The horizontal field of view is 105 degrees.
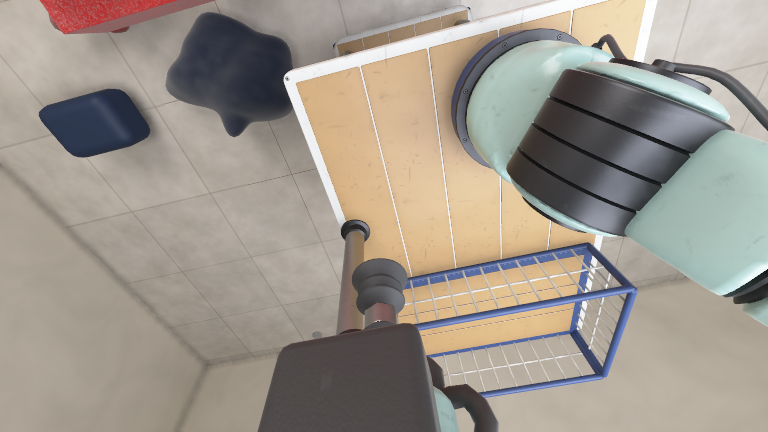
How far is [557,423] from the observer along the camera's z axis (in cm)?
156.8

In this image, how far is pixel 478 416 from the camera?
0.079m

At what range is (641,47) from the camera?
0.384 m

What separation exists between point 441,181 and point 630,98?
293mm

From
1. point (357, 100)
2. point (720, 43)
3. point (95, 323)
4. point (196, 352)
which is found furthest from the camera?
point (196, 352)

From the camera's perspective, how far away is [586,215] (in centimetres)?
22.3

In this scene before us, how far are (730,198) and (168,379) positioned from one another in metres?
2.734

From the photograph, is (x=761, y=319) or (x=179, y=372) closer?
(x=761, y=319)

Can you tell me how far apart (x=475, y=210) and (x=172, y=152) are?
1507 millimetres

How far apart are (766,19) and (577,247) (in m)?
1.638

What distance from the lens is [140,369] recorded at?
1849 mm

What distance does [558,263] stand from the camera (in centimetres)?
57.1

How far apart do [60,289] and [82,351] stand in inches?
13.69

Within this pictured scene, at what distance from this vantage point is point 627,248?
6.209 ft

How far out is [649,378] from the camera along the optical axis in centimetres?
163.8

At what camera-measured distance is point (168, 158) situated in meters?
1.431

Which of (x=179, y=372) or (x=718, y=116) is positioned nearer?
(x=718, y=116)

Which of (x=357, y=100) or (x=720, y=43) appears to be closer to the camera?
(x=357, y=100)

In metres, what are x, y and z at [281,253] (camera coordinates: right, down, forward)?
(-0.617, 0.226, 1.786)

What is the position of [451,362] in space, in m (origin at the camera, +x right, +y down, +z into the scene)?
(0.445, 0.967, 1.956)

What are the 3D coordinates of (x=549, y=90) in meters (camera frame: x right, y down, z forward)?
(0.157, -0.119, 0.282)

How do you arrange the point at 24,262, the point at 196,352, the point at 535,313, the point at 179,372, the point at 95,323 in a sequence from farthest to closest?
the point at 196,352 → the point at 179,372 → the point at 95,323 → the point at 24,262 → the point at 535,313

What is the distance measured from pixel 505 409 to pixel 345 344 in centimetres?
205.1
